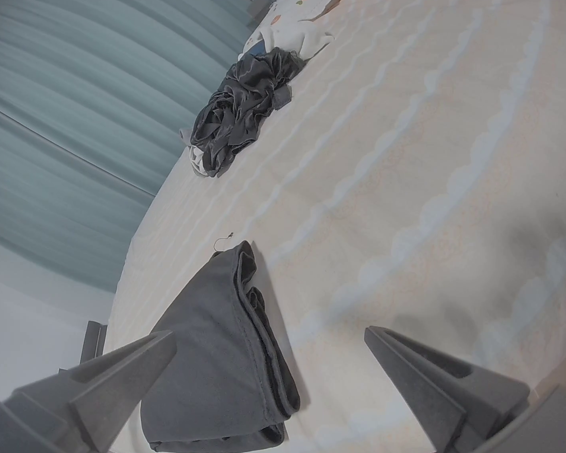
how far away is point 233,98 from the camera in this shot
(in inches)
approximately 15.8 inches
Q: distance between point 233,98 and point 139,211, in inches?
approximately 69.1 inches
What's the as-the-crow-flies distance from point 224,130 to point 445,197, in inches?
approximately 16.0 inches
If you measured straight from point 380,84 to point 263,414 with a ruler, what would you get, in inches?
approximately 13.1 inches
